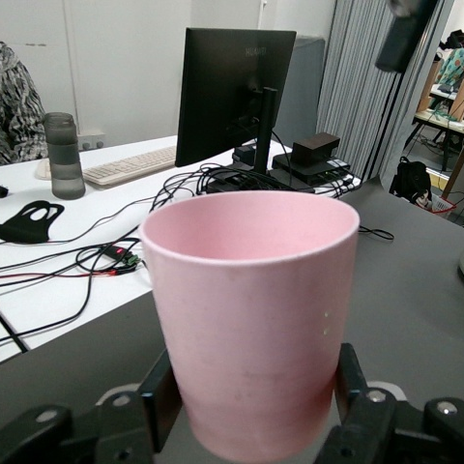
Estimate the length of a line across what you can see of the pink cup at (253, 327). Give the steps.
Real size: about 5.7 cm
Edge pixels: (161, 327), (343, 327)
Size in the image = 343 - 161 = 182 px
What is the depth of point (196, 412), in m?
0.124
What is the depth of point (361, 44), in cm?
228.8
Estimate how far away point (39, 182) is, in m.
1.030
